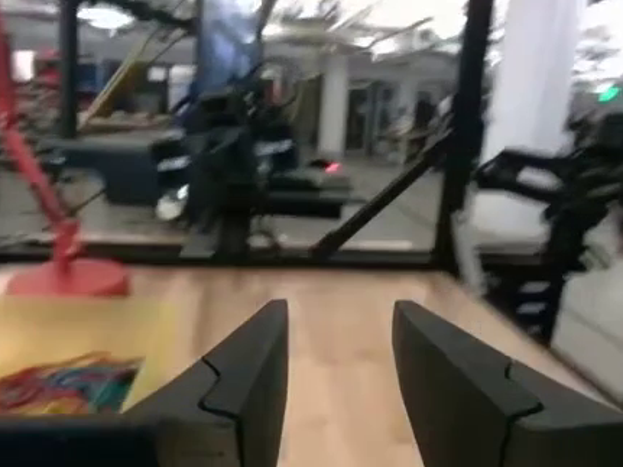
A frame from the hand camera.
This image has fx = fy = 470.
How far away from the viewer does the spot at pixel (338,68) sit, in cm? 352.7 cm
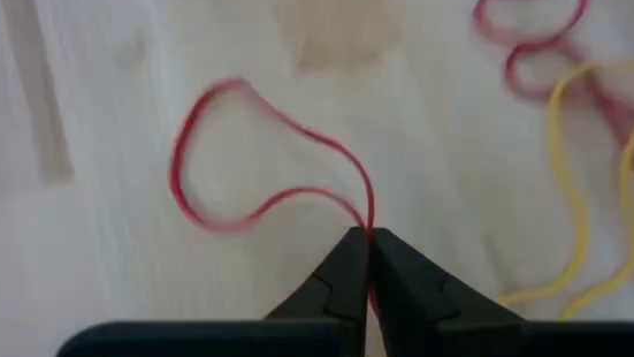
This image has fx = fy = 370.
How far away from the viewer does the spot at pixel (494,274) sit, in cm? 12.9 cm
